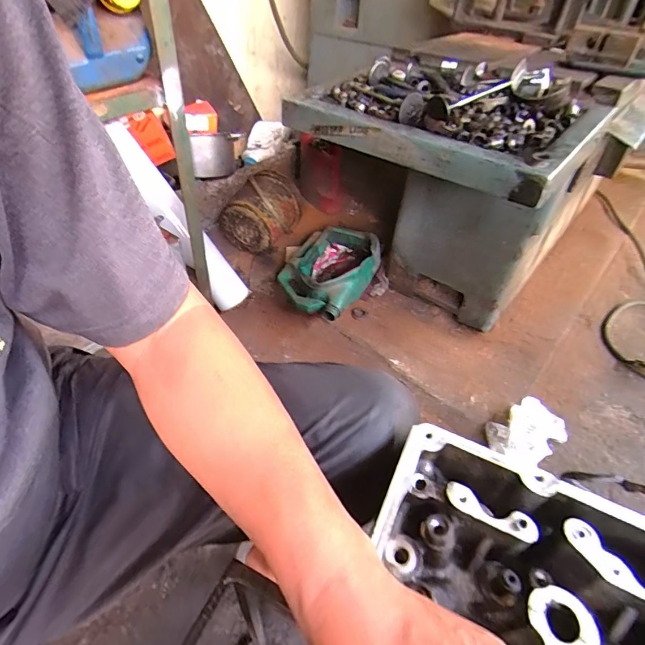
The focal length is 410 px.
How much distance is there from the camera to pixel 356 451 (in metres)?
0.314

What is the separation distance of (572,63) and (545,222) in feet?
0.976

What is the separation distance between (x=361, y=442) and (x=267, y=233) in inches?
37.95

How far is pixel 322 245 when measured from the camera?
124.7 cm

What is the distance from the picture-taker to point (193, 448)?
25.4cm

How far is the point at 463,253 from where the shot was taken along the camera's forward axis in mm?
1012

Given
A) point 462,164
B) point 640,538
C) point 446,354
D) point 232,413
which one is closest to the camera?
point 232,413

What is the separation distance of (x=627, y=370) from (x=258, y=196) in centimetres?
115.6

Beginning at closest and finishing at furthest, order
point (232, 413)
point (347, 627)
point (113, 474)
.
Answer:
point (347, 627)
point (232, 413)
point (113, 474)

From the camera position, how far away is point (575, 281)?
1.360 metres

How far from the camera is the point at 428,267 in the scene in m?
1.089

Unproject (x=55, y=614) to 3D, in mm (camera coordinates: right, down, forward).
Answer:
(-193, 211, 296)

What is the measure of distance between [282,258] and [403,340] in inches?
17.70

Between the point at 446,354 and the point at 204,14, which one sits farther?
the point at 204,14

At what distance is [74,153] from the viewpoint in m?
0.210

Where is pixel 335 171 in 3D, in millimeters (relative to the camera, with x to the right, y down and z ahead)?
(45, -517, 1396)

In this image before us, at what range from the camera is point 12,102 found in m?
0.186

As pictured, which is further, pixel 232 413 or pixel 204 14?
pixel 204 14

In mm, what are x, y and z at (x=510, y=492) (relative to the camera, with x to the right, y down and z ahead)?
(144, 130, 313)

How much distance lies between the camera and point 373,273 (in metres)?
1.188

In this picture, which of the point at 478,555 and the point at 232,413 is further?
the point at 478,555

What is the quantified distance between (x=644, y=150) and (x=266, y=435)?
7.455 feet

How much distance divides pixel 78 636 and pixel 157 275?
0.691m
